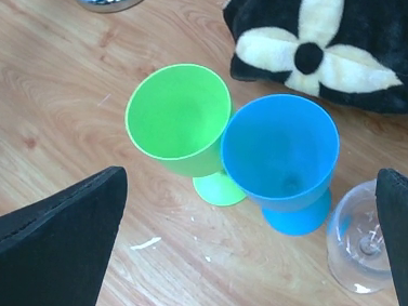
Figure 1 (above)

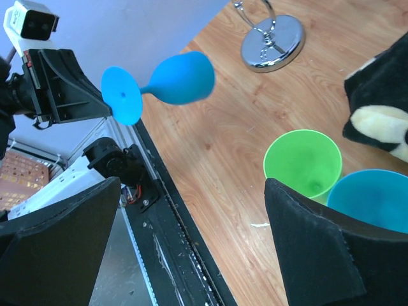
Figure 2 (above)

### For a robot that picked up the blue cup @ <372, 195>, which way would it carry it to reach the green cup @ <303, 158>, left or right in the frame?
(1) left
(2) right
1

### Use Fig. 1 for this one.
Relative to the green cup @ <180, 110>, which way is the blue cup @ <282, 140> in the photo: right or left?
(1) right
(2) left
1

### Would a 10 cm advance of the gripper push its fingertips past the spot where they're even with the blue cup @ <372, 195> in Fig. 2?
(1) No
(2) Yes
2

